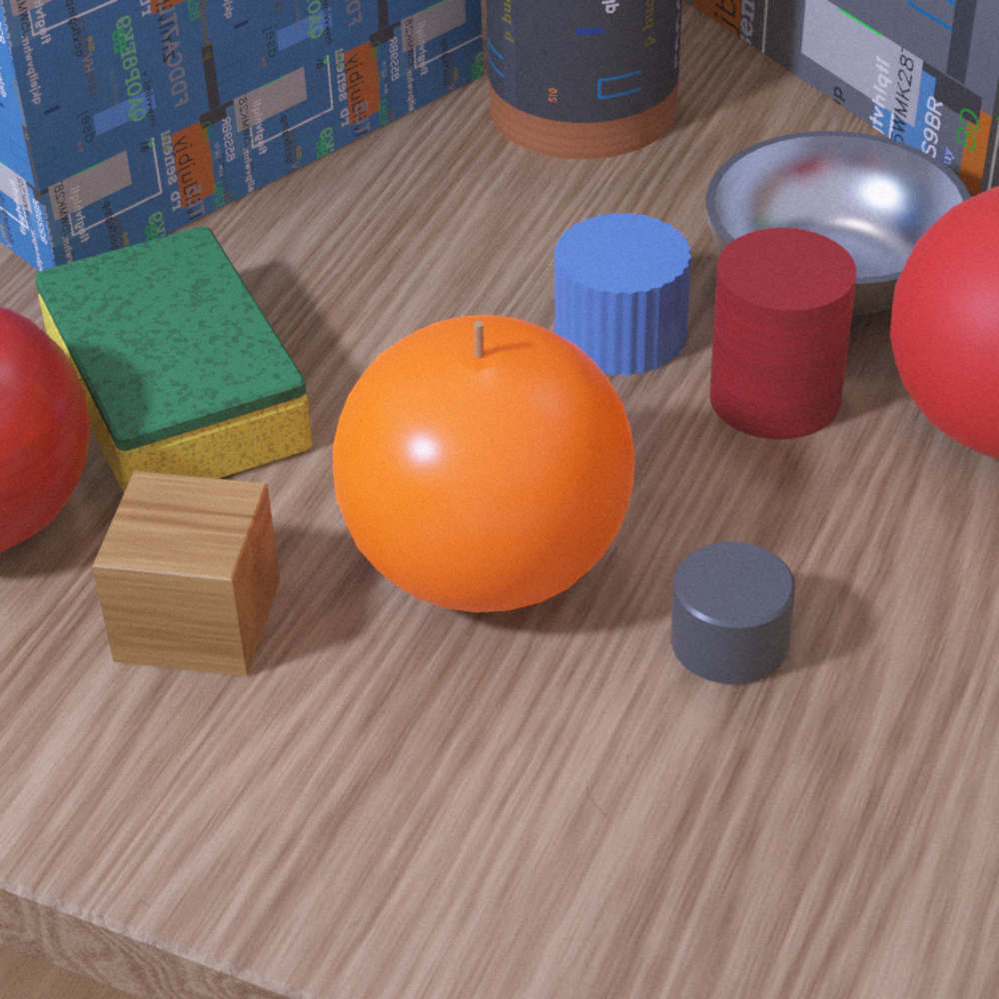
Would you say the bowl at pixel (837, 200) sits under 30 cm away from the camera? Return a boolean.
false
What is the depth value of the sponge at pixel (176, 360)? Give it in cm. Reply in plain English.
Roughly 60.6 cm from the viewpoint.
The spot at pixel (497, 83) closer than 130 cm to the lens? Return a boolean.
true
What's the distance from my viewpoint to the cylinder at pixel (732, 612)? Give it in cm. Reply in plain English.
Roughly 53.1 cm.
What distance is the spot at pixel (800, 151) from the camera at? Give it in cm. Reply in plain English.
Depth: 68.6 cm.
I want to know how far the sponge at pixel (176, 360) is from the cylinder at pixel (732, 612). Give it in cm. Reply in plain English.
Close to 18.5 cm.
